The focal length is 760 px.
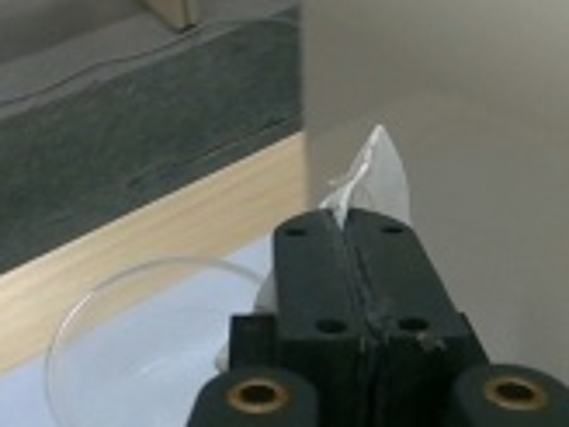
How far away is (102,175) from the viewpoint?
4.570ft

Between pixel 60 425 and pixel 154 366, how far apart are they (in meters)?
0.044

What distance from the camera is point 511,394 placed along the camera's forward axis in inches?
2.89

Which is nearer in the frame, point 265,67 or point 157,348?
point 157,348

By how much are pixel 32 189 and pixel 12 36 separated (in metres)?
0.548

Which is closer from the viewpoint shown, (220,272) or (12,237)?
(220,272)

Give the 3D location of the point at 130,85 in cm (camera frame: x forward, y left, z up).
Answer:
(158.9, 32.5, 27.0)

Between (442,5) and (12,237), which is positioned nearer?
(442,5)

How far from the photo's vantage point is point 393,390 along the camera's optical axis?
0.268 ft

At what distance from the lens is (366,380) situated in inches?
3.21

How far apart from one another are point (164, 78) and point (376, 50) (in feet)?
4.837

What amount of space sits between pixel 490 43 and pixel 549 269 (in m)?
0.049

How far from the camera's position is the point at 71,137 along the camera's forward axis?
147.5 centimetres

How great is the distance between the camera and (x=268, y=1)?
1815mm

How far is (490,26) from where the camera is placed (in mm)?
150

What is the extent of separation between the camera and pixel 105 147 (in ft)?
4.760

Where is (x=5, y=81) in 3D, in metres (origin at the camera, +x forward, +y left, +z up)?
(1.614, 0.600, 0.283)

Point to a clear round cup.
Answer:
(123,359)
